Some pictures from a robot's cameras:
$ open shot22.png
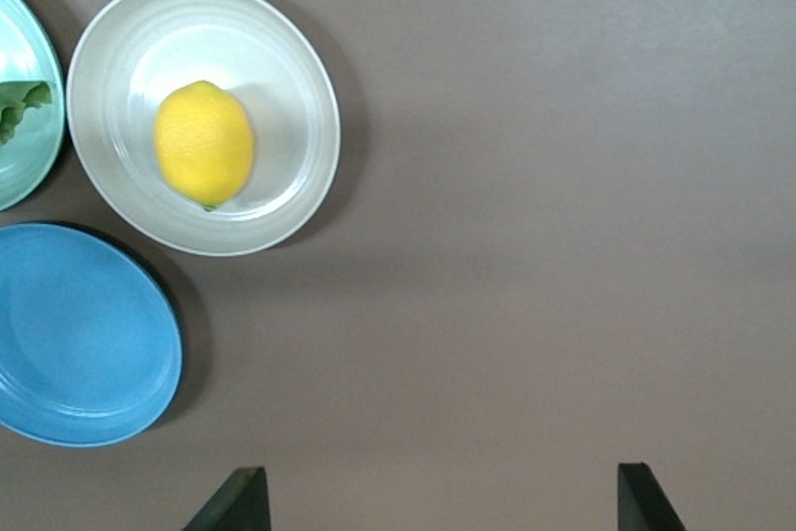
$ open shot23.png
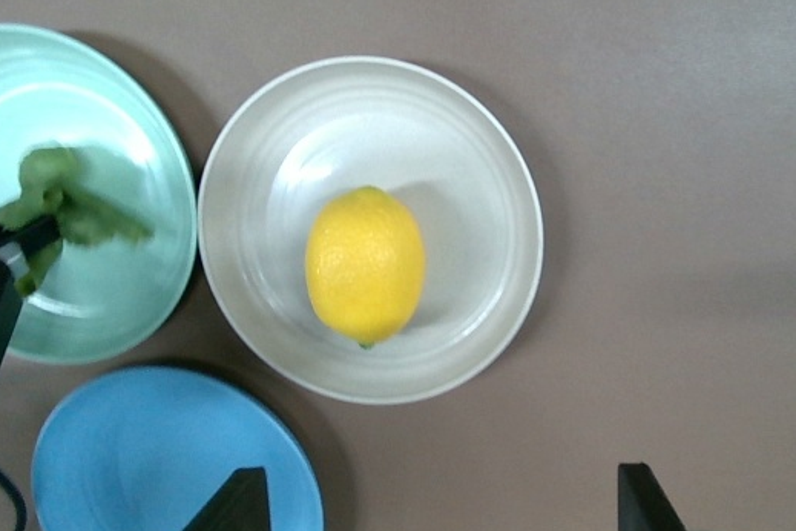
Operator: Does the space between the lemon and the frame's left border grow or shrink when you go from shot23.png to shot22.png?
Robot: shrink
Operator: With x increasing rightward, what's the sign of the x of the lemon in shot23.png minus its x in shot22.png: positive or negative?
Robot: positive
